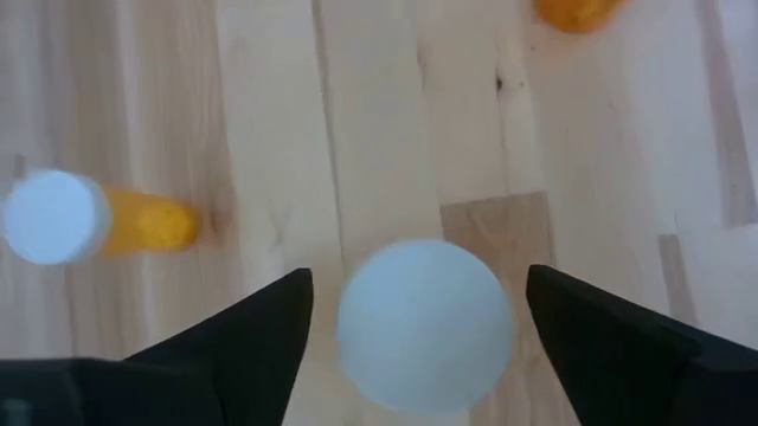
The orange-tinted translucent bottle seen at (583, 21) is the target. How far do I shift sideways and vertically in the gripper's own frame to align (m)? It's 0.076 m to the right and 0.079 m up in the gripper's frame.
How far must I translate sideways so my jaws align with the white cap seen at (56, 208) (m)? 0.100 m to the left.
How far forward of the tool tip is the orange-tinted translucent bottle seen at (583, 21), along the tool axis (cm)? 8.7 cm ahead.
